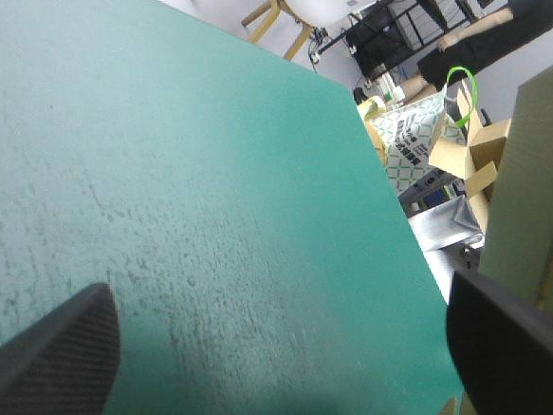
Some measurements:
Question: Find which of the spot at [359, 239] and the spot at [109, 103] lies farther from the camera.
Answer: the spot at [359, 239]

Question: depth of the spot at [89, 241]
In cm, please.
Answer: 36 centimetres

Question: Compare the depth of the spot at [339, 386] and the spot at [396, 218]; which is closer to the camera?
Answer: the spot at [339, 386]

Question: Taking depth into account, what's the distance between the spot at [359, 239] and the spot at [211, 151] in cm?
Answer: 31 centimetres

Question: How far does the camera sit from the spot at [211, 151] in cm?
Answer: 53 centimetres

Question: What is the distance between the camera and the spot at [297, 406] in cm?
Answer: 46 centimetres

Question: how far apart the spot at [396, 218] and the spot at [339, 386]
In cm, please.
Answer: 45 centimetres

